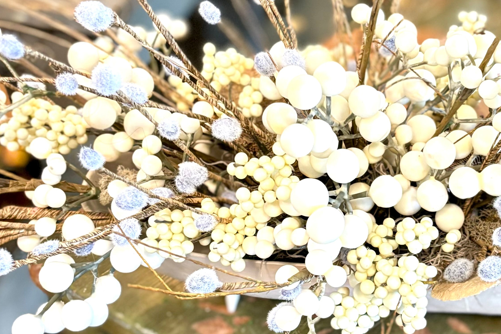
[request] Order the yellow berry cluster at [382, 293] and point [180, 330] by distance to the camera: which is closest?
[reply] the yellow berry cluster at [382, 293]
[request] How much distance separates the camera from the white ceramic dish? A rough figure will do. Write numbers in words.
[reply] eight hundred forty-six millimetres
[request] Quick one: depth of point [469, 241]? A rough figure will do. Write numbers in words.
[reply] eight hundred four millimetres
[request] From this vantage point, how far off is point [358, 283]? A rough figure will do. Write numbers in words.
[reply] seven hundred seventy-three millimetres
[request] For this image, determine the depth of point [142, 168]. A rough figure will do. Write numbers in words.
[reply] seven hundred eighty-six millimetres
